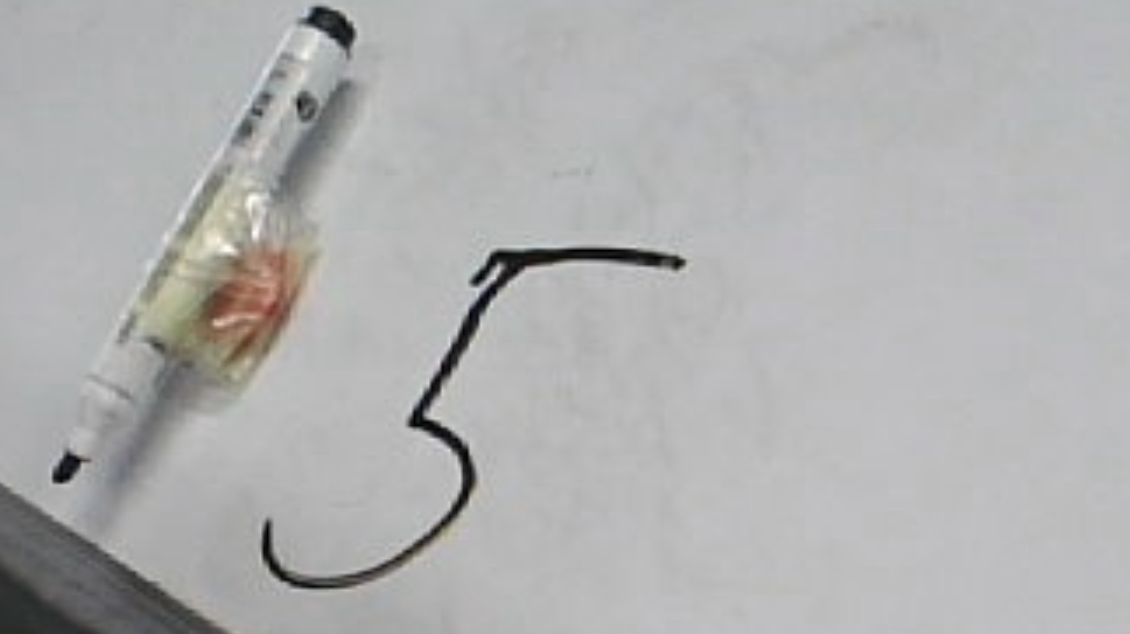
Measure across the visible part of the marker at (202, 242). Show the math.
Real span ≈ 13.1 cm
Endpoints: (60, 481), (338, 15)
Span in pixels = sqrt((338 - 60)^2 + (481 - 15)^2) = 543 px
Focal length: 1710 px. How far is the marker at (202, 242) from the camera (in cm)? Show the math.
Distance from the camera = focal length * real span / span in pixels = 1710 * 13.1 / 543 = 41.3 cm
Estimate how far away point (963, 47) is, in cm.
33.2
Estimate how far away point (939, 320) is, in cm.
31.4
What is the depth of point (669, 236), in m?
0.356
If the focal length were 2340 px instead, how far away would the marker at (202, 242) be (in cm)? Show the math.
Distance from the camera = focal length * real span / span in pixels = 2340 * 13.1 / 543 = 56.5 cm
